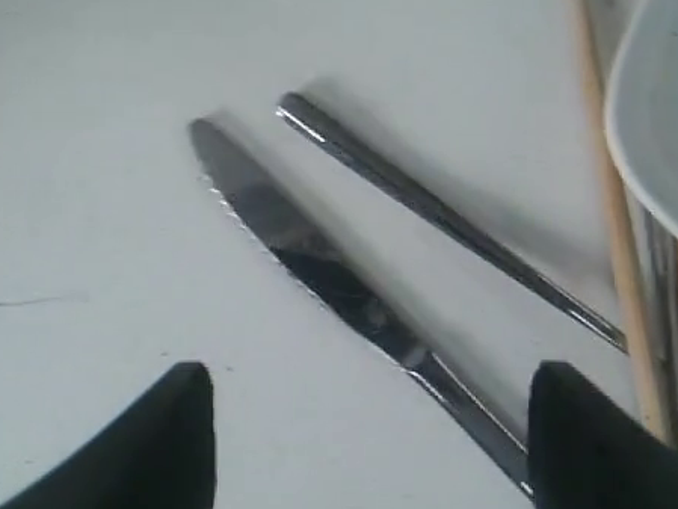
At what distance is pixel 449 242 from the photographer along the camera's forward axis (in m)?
0.237

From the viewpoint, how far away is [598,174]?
0.241m

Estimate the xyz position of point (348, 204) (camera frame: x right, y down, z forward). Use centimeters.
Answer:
(0.3, -1.6, 23.8)

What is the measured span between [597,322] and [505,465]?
0.053 meters

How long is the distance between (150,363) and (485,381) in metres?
0.104

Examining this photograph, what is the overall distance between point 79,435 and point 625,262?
176 millimetres

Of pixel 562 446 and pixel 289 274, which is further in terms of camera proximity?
pixel 289 274

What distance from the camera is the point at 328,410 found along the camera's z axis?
232mm

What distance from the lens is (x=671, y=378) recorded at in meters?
0.232

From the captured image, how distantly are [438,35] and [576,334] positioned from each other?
10.8cm

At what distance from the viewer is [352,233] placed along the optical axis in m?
0.237

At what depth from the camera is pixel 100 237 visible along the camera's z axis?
0.235 m

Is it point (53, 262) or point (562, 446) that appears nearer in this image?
point (562, 446)

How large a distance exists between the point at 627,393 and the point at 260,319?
0.118 meters

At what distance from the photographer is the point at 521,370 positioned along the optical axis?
235mm

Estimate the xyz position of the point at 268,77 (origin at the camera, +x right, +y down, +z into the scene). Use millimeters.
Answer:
(-23, -58, 242)

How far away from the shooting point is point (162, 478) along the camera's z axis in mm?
98

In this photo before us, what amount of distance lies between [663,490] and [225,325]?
0.168m

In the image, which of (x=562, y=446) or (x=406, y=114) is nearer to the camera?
(x=562, y=446)

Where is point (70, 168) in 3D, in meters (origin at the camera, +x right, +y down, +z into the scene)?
(-0.084, -0.027, 0.237)

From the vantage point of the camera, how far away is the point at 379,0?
9.67 inches
